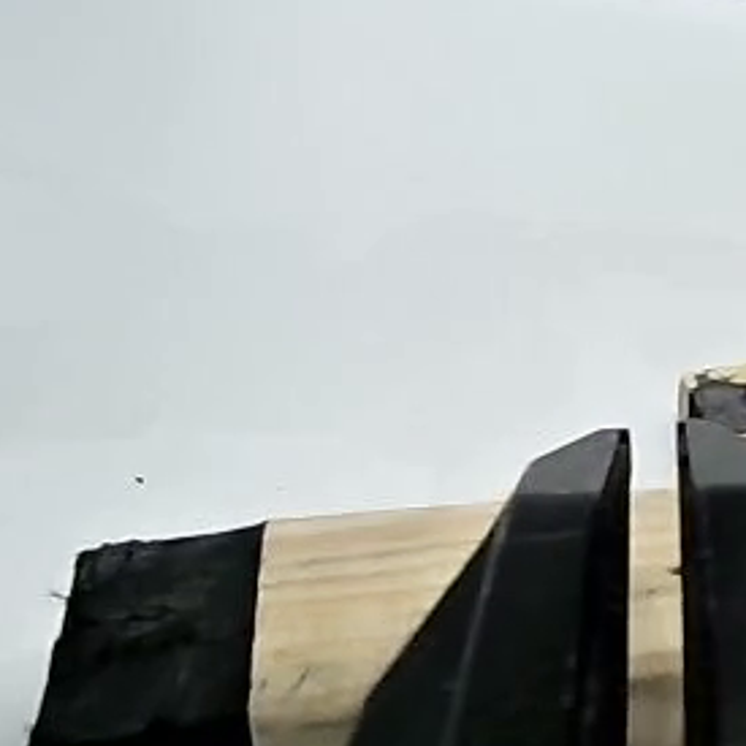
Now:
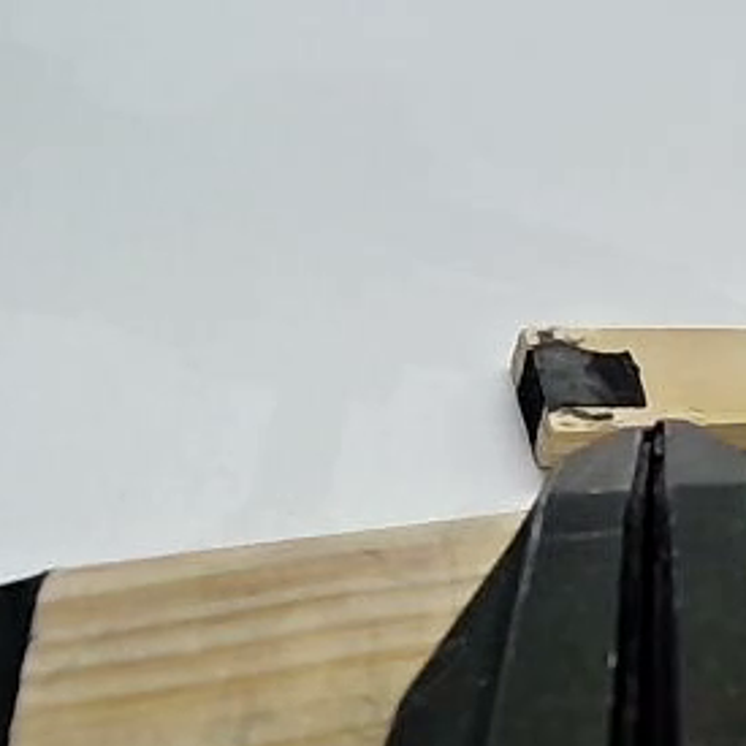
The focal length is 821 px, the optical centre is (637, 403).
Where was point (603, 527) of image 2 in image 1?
on the gripper
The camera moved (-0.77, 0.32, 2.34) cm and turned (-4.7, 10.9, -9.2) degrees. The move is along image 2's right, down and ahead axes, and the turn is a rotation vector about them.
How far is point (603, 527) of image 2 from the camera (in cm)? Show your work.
In image 1: it moves with the camera, so can't triangulate
Depth: about 7.7 cm
